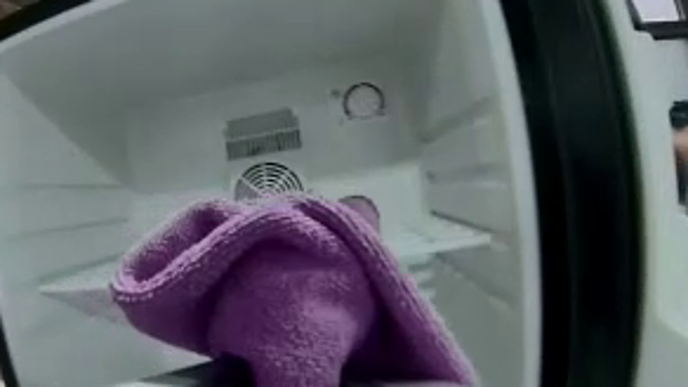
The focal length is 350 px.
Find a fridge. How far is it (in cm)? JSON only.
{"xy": [524, 154], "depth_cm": 15.3}
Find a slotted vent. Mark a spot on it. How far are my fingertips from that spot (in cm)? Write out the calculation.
Where the fingertips would meet: pixel (271, 358), depth ~ 10.7 cm
Slotted vent: pixel (267, 133), depth ~ 38.3 cm
Ahead = object depth - fingertip depth = 38.3 - 10.7 = 27.6 cm
Right of the fingertips ~ -2.2 cm
Down from the fingertips ~ -11.6 cm
Total distance = sqrt(ahead**2 + right**2 + down**2) = sqrt(27.6**2 + (-2.2)**2 + (-11.6)**2) = 30.0 cm
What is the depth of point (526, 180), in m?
0.153
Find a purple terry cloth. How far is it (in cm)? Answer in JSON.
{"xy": [293, 284], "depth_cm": 9.4}
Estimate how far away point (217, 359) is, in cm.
9.6
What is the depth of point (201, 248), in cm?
9.6
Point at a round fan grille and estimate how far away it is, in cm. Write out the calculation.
Position in the image: (267, 180)
Edges: (234, 184), (295, 174)
Apparent size = sqrt((295 - 234)**2 + (184 - 174)**2) = 62 px
True size ~ 6.8 cm
Depth = focal length * true size / apparent size = 350 * 6.8 / 62 = 38.4 cm
